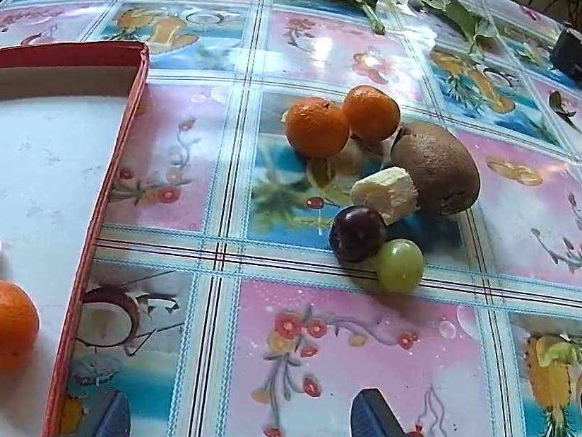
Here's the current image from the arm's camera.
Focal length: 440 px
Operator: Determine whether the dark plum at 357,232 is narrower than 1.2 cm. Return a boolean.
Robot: False
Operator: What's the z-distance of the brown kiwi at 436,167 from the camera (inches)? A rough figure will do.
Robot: Around 8 in.
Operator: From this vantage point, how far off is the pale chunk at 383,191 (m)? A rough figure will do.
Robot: Around 0.21 m.
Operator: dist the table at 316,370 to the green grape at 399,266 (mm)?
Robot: Around 61 mm.
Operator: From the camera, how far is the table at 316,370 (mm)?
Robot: Around 180 mm.
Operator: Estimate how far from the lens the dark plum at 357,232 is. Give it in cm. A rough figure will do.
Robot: Around 19 cm.
